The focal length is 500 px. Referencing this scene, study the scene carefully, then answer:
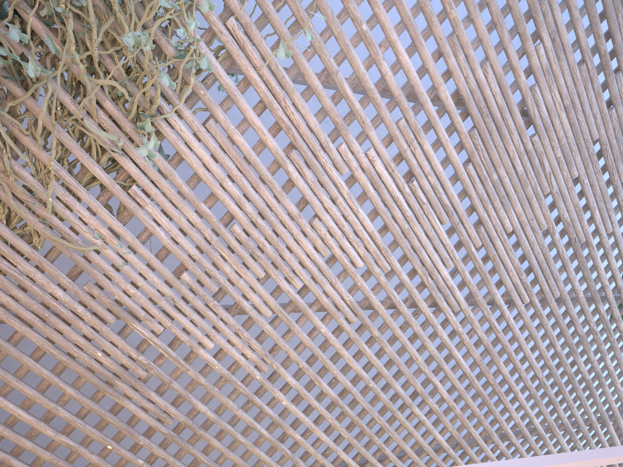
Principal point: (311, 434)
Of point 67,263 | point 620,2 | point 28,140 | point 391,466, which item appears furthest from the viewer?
point 391,466

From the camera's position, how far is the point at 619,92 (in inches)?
85.1

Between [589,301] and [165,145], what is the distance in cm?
243

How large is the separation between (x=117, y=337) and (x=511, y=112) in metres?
1.75

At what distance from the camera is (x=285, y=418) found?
2164 millimetres

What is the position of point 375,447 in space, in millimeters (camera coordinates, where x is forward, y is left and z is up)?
(3946, -501, -99)

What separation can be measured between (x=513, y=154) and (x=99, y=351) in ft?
5.93

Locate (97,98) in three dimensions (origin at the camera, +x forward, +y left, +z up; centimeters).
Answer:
(142, 61, 95)

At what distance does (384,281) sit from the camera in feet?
6.67

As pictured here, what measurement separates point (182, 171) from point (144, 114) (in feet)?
4.72

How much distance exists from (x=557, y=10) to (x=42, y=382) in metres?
2.33

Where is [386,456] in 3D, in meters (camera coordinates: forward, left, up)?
(2.53, -0.38, -0.11)

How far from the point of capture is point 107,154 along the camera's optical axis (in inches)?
58.7

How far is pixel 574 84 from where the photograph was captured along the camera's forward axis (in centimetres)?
206

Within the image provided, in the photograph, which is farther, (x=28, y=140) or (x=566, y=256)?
(x=566, y=256)

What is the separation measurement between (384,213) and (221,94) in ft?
4.75

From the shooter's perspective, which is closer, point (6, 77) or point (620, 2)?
point (6, 77)

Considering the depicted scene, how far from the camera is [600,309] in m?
2.65

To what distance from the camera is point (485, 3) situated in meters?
1.82

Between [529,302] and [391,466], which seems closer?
[529,302]

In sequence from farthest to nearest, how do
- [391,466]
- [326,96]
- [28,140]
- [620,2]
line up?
[391,466], [620,2], [326,96], [28,140]

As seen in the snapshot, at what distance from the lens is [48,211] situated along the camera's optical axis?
147 centimetres

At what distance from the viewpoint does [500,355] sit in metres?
2.55
